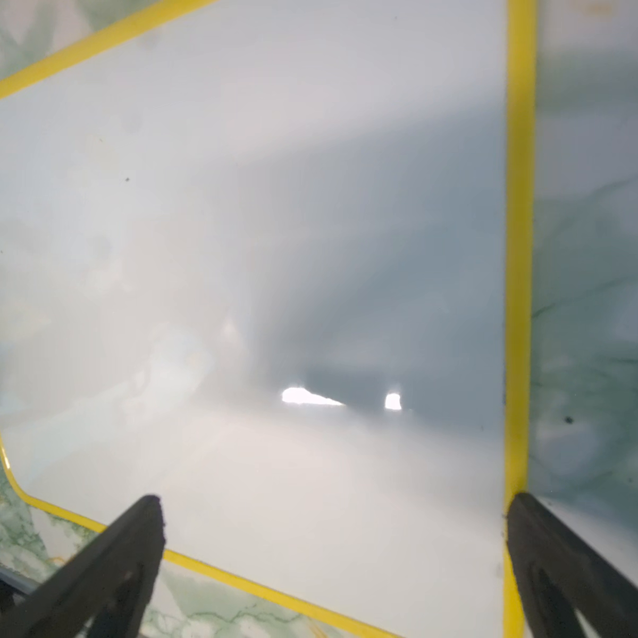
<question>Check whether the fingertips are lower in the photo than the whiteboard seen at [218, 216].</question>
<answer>yes</answer>
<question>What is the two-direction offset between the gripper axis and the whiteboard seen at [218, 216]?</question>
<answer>0.037 m to the left, then 0.060 m up</answer>
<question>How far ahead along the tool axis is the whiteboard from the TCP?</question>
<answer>0.064 m</answer>
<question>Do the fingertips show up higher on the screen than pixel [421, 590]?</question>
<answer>yes</answer>
